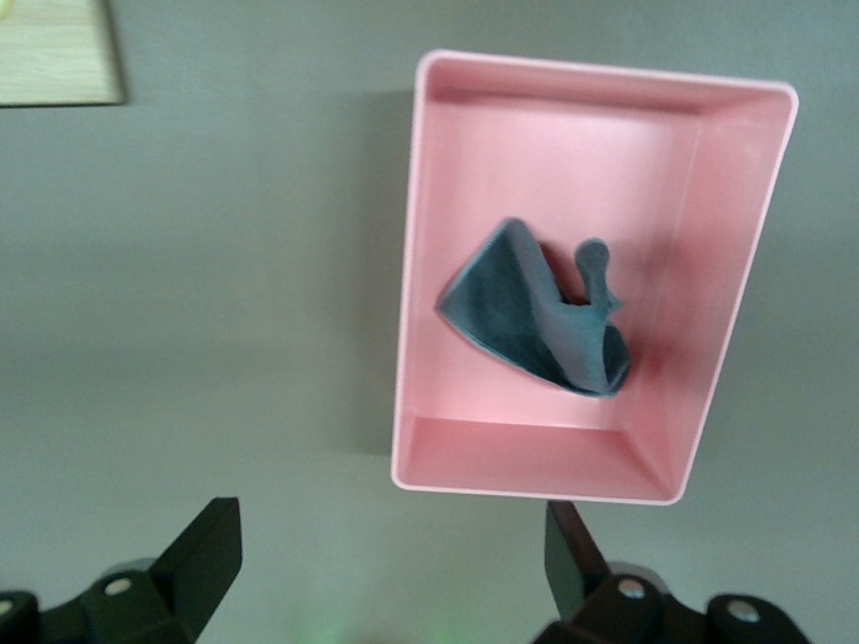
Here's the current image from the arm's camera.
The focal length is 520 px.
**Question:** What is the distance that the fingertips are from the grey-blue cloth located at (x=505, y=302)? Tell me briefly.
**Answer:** approx 32.6 centimetres

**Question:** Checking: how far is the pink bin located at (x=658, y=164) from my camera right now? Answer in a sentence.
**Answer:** The pink bin located at (x=658, y=164) sits about 43.4 centimetres away.

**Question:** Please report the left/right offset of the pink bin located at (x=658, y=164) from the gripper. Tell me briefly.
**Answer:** Best guess: 20.3 centimetres to the right.

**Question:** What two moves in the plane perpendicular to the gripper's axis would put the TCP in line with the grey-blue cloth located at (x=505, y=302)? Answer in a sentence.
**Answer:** To center the grey-blue cloth located at (x=505, y=302) on the tool axis, the gripper moves 7.9 centimetres to the right and 4.3 centimetres up.

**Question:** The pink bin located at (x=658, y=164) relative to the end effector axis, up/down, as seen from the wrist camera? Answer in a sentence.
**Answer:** Offset is 16.2 centimetres up.

